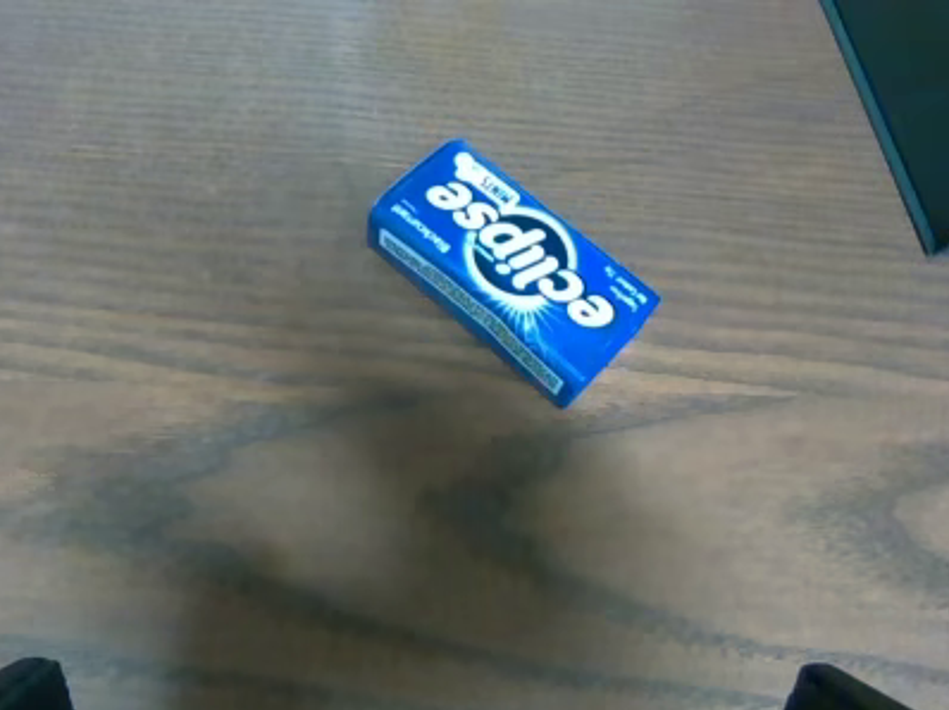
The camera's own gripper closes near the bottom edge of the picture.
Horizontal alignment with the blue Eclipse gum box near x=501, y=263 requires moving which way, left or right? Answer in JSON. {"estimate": "right"}
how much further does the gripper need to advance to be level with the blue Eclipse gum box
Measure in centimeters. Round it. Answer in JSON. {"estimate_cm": 14}
